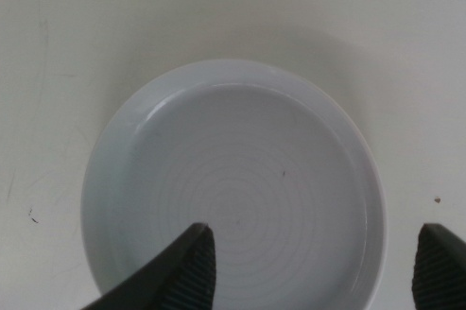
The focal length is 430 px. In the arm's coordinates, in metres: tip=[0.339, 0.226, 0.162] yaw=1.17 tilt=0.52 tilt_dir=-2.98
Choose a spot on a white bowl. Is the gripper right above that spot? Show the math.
White bowl: pixel (232, 150)
Where the gripper would land: (369, 214)
Error right in the image ≈ -0.080 m
Error up in the image ≈ 0.035 m
Image right, in the arm's axes = (cos(yaw), sin(yaw)) = (cos(1.17), sin(1.17)) = (0.390, 0.921)
Image up, in the arm's axes = (-sin(yaw), cos(yaw)) = (-0.921, 0.390)
Move = error right × image right + error up × image up = -0.080 × (0.390, 0.921) + 0.035 × (-0.921, 0.390) = (-0.063, -0.060) m
Target = tip + move = (0.339, 0.226) + (-0.063, -0.060) = (0.276, 0.166) m
Length of the move = √((-0.063)² + (-0.060)²) = 0.087 m
Lined up (within 0.02 m)? 0.087 ≥ 0.02, so no
